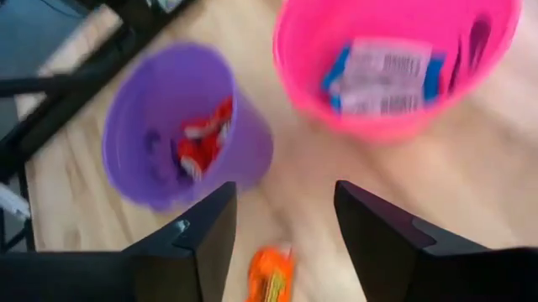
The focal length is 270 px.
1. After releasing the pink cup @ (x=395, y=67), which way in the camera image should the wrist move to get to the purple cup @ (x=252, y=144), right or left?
left
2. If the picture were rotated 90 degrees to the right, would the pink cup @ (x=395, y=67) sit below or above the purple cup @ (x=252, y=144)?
below
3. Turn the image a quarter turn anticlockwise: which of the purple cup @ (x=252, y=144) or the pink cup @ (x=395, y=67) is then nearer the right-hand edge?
the purple cup
